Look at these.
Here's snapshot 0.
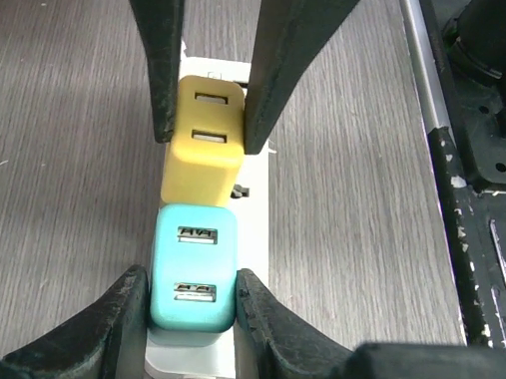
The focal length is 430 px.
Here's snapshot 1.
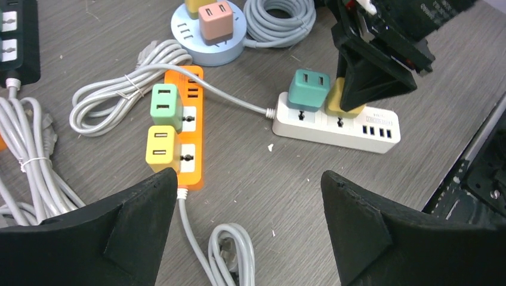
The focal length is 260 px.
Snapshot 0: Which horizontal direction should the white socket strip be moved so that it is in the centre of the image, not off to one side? Right.
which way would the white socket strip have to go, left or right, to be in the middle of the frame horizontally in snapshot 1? Left.
